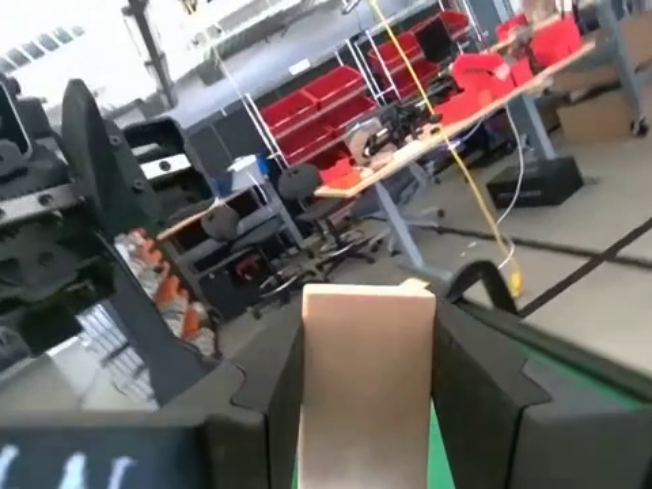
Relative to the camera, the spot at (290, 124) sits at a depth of 4.08 m.
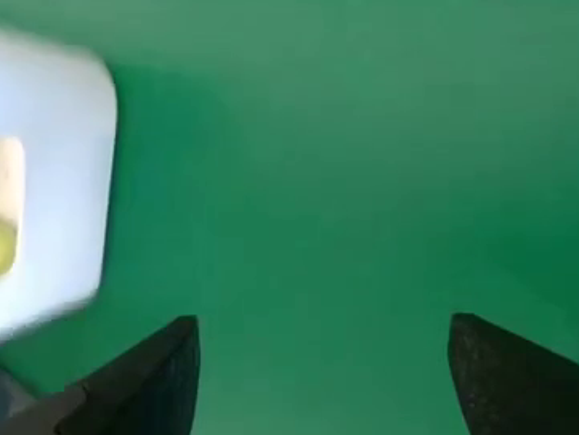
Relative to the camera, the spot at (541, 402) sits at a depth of 0.07 m.
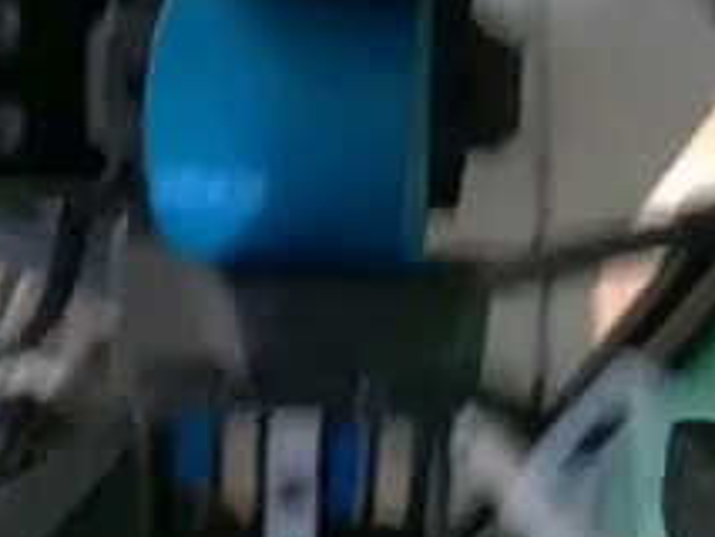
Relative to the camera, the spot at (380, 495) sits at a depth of 0.19 m.
